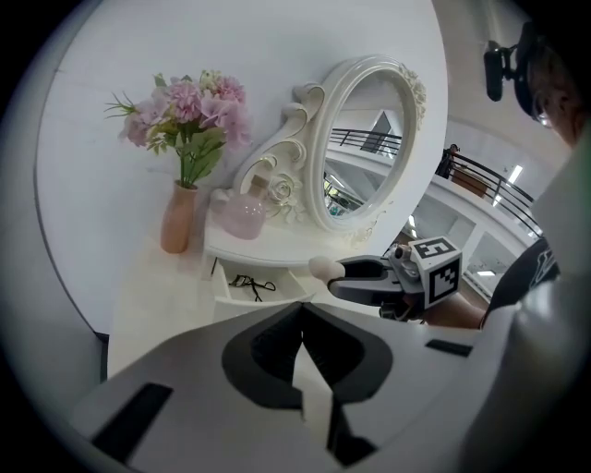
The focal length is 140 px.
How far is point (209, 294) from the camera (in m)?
0.201
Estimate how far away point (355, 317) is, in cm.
7.8
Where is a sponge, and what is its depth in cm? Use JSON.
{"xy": [321, 269], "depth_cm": 19.3}
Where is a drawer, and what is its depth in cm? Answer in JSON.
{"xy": [262, 298], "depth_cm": 24.7}
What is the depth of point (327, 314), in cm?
8.7
